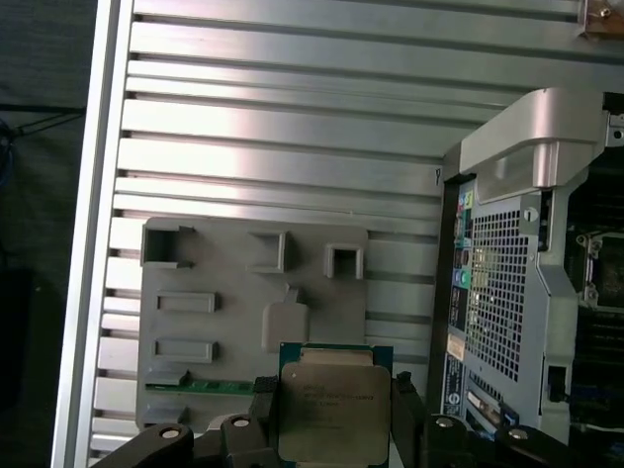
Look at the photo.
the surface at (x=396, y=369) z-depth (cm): 38.7
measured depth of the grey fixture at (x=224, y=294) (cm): 38.0
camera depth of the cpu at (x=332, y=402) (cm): 14.9
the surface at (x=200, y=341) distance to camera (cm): 37.2
